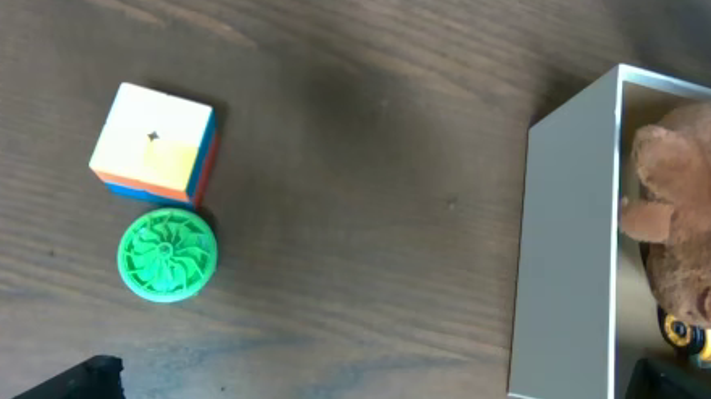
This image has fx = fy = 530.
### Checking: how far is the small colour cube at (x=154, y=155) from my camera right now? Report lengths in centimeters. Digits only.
27.1

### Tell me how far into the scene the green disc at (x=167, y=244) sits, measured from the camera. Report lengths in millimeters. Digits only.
285

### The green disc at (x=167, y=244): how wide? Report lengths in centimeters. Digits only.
5.2

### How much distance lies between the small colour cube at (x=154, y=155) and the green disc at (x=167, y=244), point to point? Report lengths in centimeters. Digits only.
4.9

